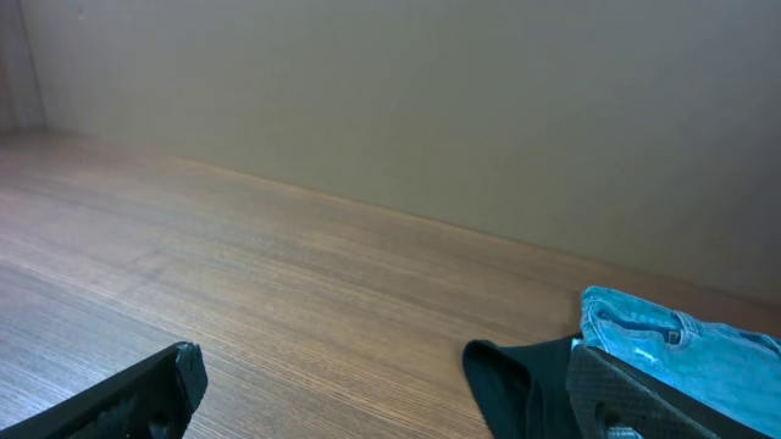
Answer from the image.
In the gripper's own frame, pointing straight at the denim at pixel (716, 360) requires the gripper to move down.
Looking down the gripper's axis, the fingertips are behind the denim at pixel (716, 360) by 7.7 inches.
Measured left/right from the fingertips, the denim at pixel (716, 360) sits 11.5 inches to the right.
